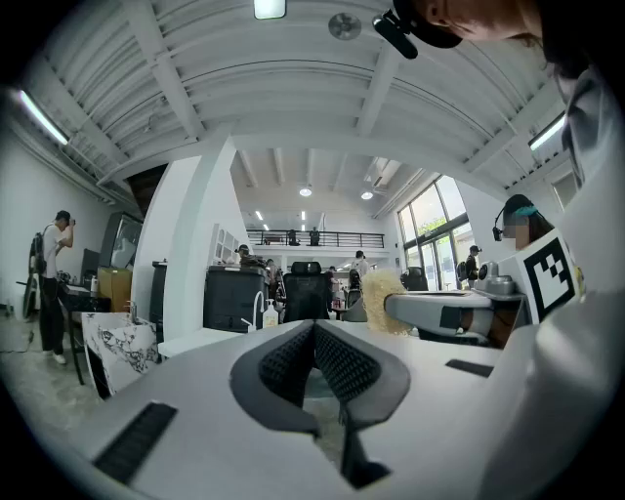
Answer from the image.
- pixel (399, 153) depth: 1.31 m
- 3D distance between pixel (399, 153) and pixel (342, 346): 1.91 m
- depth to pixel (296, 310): 1.35 m
